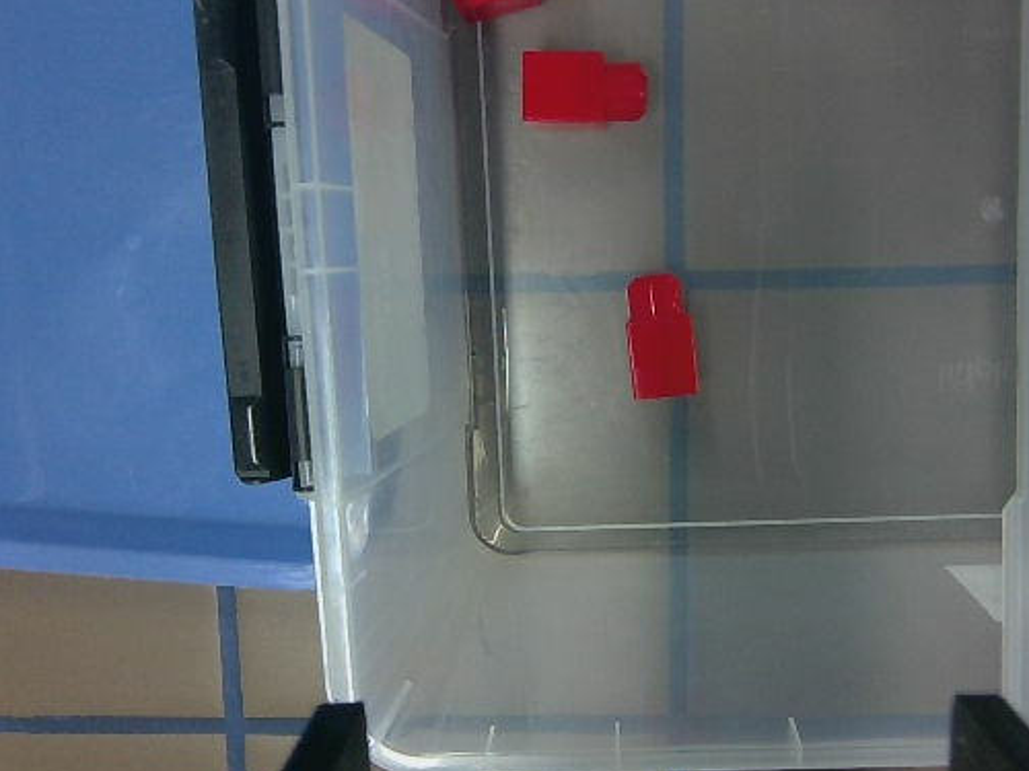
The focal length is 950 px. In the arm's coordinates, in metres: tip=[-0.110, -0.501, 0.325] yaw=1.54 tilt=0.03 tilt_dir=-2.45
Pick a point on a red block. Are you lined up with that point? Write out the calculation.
Red block: pixel (663, 346)
Going straight down, the gripper lands at: (622, 431)
Error right in the picture ~ 0.019 m
Error up in the picture ~ 0.046 m
Picture right, in the arm's axes = (cos(yaw), sin(yaw)) = (cos(1.54), sin(1.54)) = (0.031, 1.000)
Picture up, in the arm's axes = (-sin(yaw), cos(yaw)) = (-1.000, 0.031)
Move = error right * picture right + error up * picture up = 0.019 * (0.031, 1.000) + 0.046 * (-1.000, 0.031) = (-0.045, 0.020) m
Target = tip + move = (-0.110, -0.501) + (-0.045, 0.020) = (-0.155, -0.481) m
Distance to move = sqrt((-0.045)**2 + 0.020**2) = 0.049 m
Lined up (within 0.02 m)? 0.049 >= 0.02, so no
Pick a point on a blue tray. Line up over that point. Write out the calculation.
Blue tray: pixel (73, 453)
Going straight down, the gripper lands at: (622, 431)
Error right in the picture ~ -0.286 m
Error up in the picture ~ -0.008 m
Picture right, in the arm's axes = (cos(yaw), sin(yaw)) = (cos(1.54), sin(1.54)) = (0.031, 1.000)
Picture up, in the arm's axes = (-sin(yaw), cos(yaw)) = (-1.000, 0.031)
Move = error right * picture right + error up * picture up = -0.286 * (0.031, 1.000) + (-0.008) * (-1.000, 0.031) = (-0.001, -0.286) m
Target = tip + move = (-0.110, -0.501) + (-0.001, -0.286) = (-0.111, -0.787) m
Distance to move = sqrt((-0.001)**2 + (-0.286)**2) = 0.286 m
Lined up before the move (within 0.02 m)? 0.286 >= 0.02, so no
